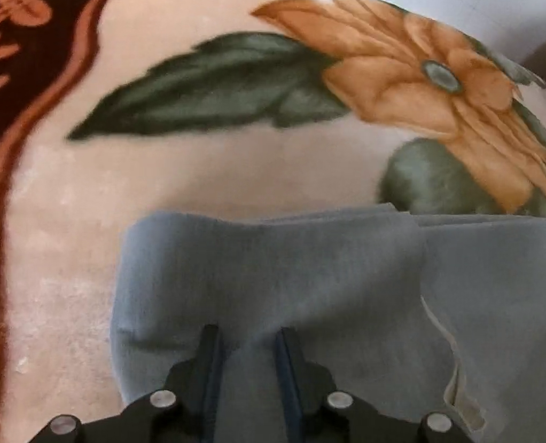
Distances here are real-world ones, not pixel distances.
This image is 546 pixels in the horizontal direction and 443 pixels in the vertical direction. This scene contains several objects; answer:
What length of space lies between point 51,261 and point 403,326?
16.2 cm

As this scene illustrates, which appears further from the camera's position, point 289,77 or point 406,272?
point 289,77

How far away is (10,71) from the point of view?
0.658ft

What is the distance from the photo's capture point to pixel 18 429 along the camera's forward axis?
7.7cm

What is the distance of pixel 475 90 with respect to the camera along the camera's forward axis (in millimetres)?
403

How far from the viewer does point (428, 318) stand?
0.137 meters

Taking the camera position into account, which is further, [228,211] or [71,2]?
[71,2]

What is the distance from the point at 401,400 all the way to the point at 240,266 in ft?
0.288

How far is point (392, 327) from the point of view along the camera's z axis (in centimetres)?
13.1

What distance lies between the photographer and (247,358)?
0.372ft

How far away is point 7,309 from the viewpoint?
0.339 ft

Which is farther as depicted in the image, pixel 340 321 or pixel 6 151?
pixel 6 151

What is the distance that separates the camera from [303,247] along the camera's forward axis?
0.458ft

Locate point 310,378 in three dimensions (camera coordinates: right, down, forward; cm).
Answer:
(1.2, 4.6, 8.8)

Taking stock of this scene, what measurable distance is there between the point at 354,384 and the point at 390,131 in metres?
0.197

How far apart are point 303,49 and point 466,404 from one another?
335 millimetres

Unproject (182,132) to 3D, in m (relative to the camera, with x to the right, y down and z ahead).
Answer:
(-0.054, -0.055, 0.190)

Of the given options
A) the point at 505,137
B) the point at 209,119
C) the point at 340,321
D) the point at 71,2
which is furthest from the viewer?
the point at 505,137

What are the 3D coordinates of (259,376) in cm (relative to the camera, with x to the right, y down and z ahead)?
(-0.4, 5.6, 11.0)

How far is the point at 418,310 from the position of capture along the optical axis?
138 millimetres

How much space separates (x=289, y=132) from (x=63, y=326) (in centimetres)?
17.4

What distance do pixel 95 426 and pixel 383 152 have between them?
22.6cm

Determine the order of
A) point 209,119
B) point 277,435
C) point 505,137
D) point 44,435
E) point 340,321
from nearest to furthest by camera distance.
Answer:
point 44,435
point 277,435
point 340,321
point 209,119
point 505,137
